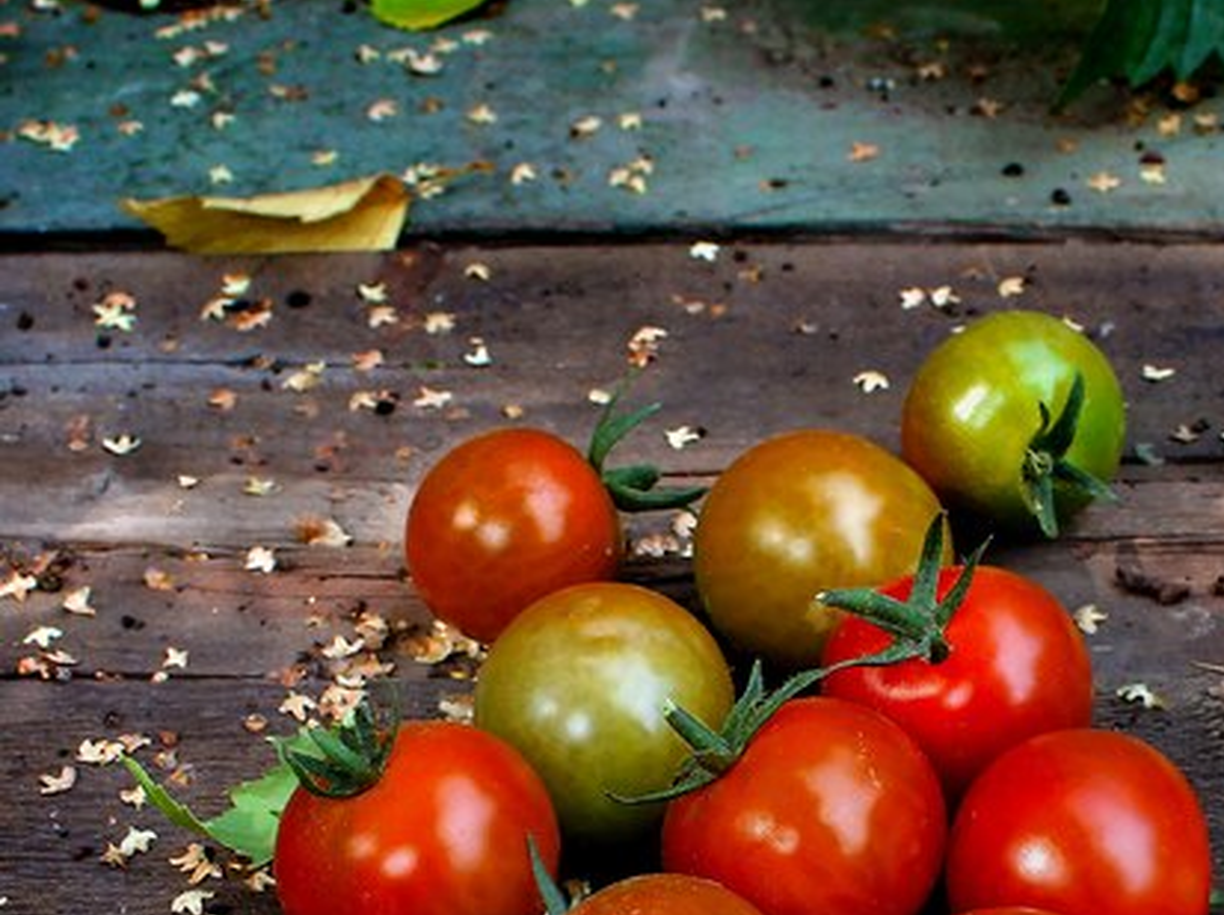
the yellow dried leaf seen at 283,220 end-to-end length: 0.04 meters
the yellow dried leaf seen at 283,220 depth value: 0.51 meters
